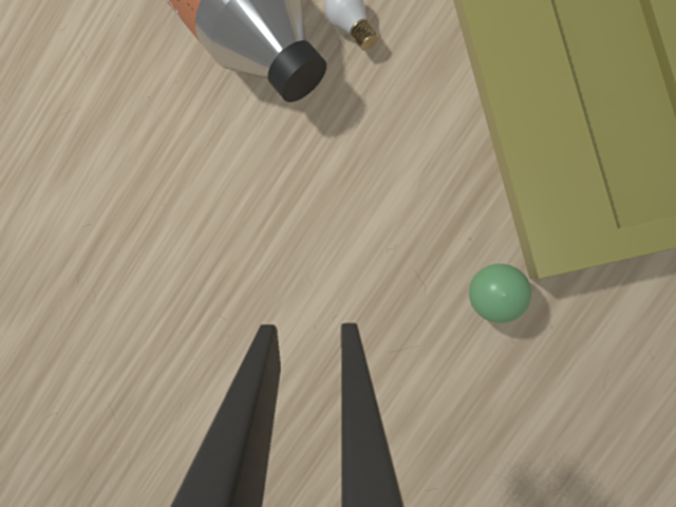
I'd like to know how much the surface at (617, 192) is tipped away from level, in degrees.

0°

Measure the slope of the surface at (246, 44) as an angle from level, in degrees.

45°

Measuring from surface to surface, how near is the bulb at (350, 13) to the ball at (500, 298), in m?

0.14 m

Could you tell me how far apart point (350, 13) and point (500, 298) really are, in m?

0.17 m

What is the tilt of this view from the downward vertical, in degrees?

11°

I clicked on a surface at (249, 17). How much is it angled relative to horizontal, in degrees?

32°

